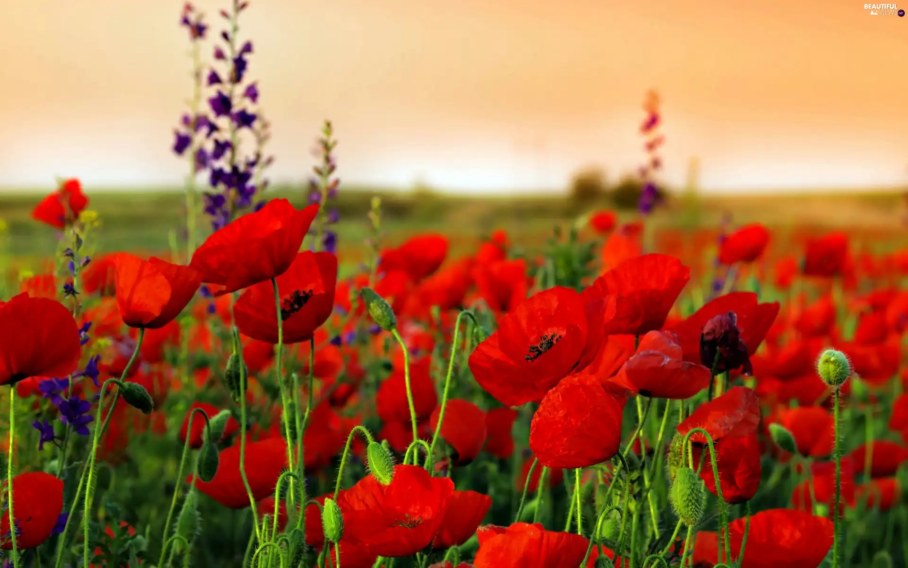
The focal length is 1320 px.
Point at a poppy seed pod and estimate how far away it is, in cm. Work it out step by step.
Location: (688, 496)
Edges: (685, 467), (692, 525)
Size in the image = √((692 - 685)² + (525 - 467)²) = 58 px
Real size ≈ 2.3 cm
Depth = focal length × real size / size in the image = 1320 × 2.3 / 58 = 52.3 cm
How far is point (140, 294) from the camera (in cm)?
57.0
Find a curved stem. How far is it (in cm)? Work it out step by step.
Location: (446, 386)
Edges: (430, 474), (464, 310)
Size in the image = √((464 - 430)² + (474 - 310)²) = 167 px
Real size ≈ 7.2 cm
Depth = focal length × real size / size in the image = 1320 × 7.2 / 167 = 56.9 cm
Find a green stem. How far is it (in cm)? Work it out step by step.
Location: (408, 382)
Edges: (396, 329), (417, 439)
Size in the image = √((417 - 396)² + (439 - 329)²) = 112 px
Real size ≈ 4.7 cm
Depth = focal length × real size / size in the image = 1320 × 4.7 / 112 = 55.4 cm
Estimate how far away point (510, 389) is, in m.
0.536
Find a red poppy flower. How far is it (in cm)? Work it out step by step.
Location: (538, 344)
Edges: (482, 386), (613, 305)
Size in the image = √((613 - 482)² + (386 - 305)²) = 154 px
Real size ≈ 6.3 cm
Depth = focal length × real size / size in the image = 1320 × 6.3 / 154 = 54.0 cm
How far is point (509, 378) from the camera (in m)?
0.533
